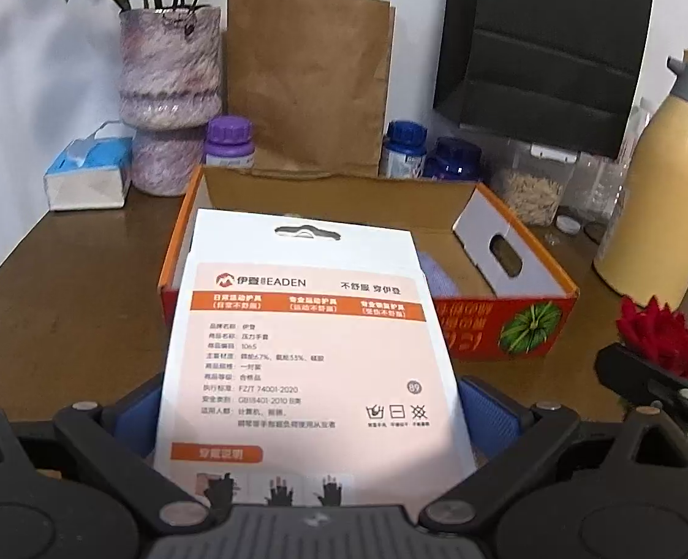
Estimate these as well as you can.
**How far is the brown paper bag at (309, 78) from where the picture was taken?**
Looks like 52.8 centimetres.

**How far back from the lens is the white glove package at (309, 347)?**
14.2 centimetres, roughly.

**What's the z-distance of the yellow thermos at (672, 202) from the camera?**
I'd estimate 42.4 centimetres.

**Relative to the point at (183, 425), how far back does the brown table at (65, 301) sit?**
The brown table at (65, 301) sits 25.2 centimetres further back.

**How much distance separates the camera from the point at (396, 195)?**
Looks like 52.7 centimetres.

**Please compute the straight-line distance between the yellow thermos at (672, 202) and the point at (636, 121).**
That's roughly 27.9 centimetres.

